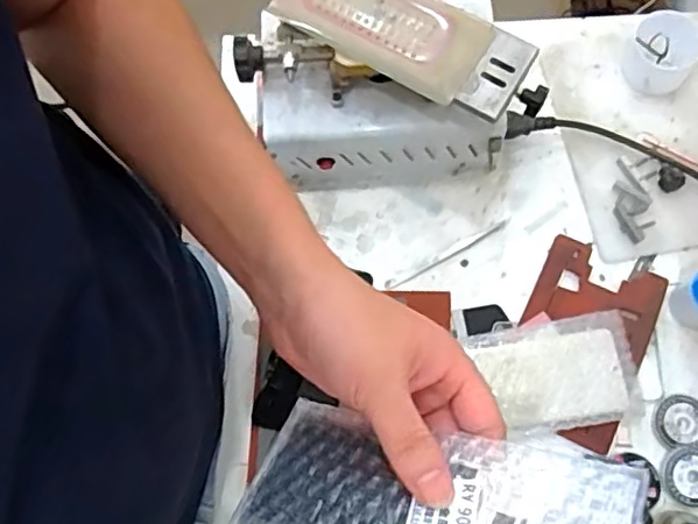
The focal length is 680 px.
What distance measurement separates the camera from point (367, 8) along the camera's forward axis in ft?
1.77

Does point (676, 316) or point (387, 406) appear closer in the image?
point (387, 406)

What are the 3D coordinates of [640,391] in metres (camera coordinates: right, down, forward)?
(0.252, 0.112, 0.573)

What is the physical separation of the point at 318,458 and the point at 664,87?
0.52 metres

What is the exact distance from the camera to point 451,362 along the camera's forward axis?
12.72 inches

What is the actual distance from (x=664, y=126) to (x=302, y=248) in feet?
1.56

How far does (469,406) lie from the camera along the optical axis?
1.079ft

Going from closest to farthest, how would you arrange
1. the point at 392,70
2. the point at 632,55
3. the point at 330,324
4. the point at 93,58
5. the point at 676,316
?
the point at 330,324 < the point at 93,58 < the point at 392,70 < the point at 676,316 < the point at 632,55

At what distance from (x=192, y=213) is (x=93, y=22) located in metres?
0.11

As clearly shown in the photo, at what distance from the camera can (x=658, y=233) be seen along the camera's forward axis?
61.8 cm

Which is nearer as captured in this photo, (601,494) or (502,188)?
(601,494)

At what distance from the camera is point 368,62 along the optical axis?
0.53 m

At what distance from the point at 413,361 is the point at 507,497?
7.2 cm

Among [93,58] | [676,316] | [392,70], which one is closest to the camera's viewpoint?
[93,58]

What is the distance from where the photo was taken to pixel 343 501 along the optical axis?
31.9 cm

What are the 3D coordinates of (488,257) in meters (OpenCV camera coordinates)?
(0.130, -0.004, 0.626)

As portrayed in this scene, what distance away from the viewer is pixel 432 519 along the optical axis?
0.30 meters

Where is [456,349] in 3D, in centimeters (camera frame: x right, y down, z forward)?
(5.2, 4.3, 32.8)

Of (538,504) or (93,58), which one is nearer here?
(538,504)

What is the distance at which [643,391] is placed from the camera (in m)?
0.57

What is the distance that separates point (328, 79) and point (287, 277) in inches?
12.53

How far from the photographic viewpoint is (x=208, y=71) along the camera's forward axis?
1.186ft

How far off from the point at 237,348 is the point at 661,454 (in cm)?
37.4
